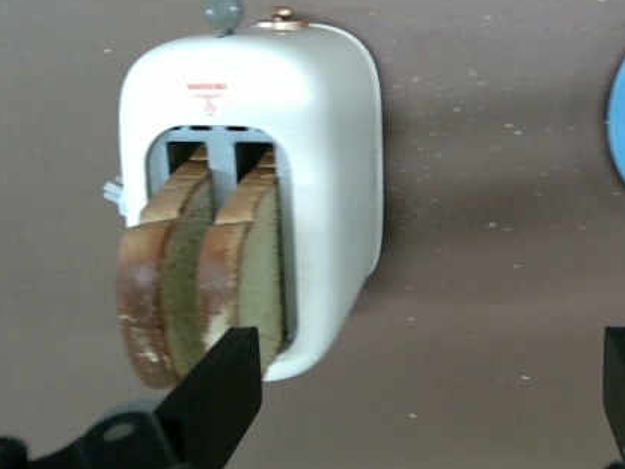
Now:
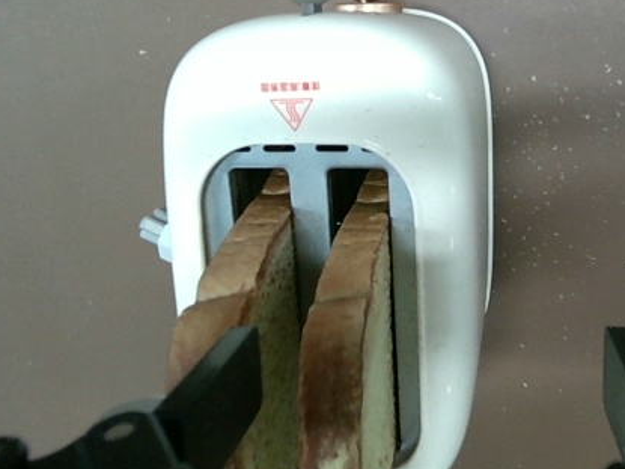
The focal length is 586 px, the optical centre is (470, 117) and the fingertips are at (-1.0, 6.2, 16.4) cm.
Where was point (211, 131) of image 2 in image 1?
[152, 116]
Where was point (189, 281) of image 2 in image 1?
[135, 215]
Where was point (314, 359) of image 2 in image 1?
[208, 255]
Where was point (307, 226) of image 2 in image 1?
[221, 182]
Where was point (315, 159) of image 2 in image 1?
[225, 135]
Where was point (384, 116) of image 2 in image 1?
[271, 108]
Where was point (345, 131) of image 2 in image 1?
[245, 118]
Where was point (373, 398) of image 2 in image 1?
[255, 290]
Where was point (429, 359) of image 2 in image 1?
[303, 274]
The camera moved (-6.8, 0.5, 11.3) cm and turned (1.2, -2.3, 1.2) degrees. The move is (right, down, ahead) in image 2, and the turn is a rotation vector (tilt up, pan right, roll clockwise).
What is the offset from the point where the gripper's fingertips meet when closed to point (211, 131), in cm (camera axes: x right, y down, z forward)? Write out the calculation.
Same point in image 1: (152, 116)
Lens distortion: small, but the point shifts too little to triangulate reliably
Depth by eye ~ 23.1 cm
Right of the camera = (x - centre x) * depth / focal length = (211 - 470) * 23.1 / 586 = -10.2 cm
Down from the camera = (y - centre y) * depth / focal length = (131 - 117) * 23.1 / 586 = 0.6 cm
From the fingertips = (right, down, depth) - fingertips = (-10.2, 0.6, 23.1) - (-1.0, 6.2, 16.4) = (-9.2, -5.6, 6.7) cm
Between the fingers? no
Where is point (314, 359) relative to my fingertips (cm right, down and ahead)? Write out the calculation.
Same point in image 1: (208, 255)
Lens distortion: small
Corrected for the turn = (208, 255) rotated by (-1.2, 2.3, -1.2) degrees = (237, 271)
Disparity in y = 271 - 359 = -88 px
Pixels from centre = 271 - 117 = 154 px
Depth = (focal length * move down - pixels from centre * move ahead) / disparity = (586 * 0.5 - 154 * 11.3) / (-88) = (293 - 1740.2) / (-88) = -1447.2 / (-88) = 16.4 cm
Right of the camera = (x - centre x) * depth / focal length = (314 - 470) * 16.4 / 586 = -4.4 cm
Down from the camera = (y - centre y) * depth / focal length = (359 - 117) * 16.4 / 586 = 6.8 cm
From the fingertips = (right, down, depth) - fingertips = (-4.4, 6.8, 16.4) - (-1.0, 6.2, 16.4) = (-3.4, 0.6, 0.0) cm
Between the fingers? maybe
